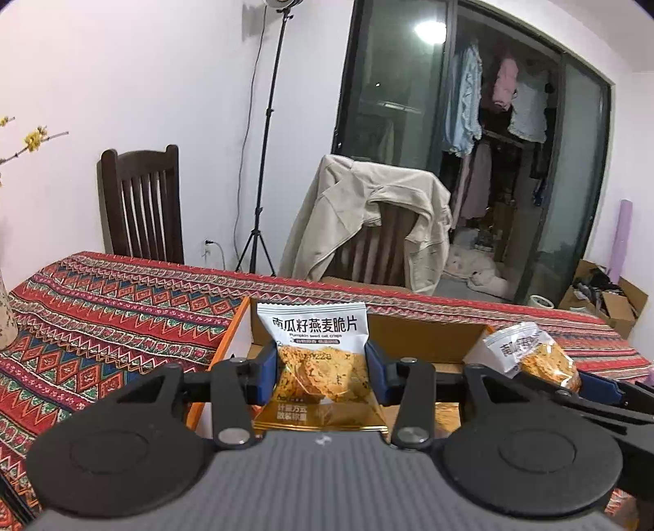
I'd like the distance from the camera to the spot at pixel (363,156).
Maybe 184.5 centimetres.
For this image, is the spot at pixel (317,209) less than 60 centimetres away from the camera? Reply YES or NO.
NO.
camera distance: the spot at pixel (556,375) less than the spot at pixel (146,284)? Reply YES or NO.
YES.
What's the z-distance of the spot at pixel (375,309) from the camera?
Close to 51.9 centimetres.
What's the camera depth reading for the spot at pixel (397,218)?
About 109.5 centimetres.
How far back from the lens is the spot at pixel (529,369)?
The depth is 15.7 centimetres.
